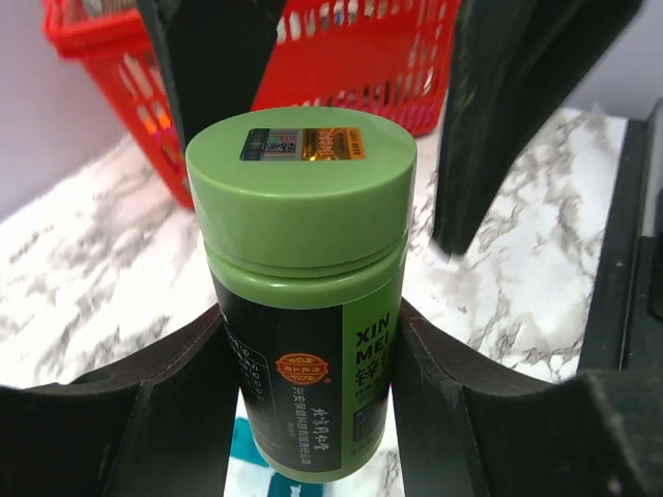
The width across the green cap works out to 4.3cm.
The distance from the camera to the green cap is 6.9cm.
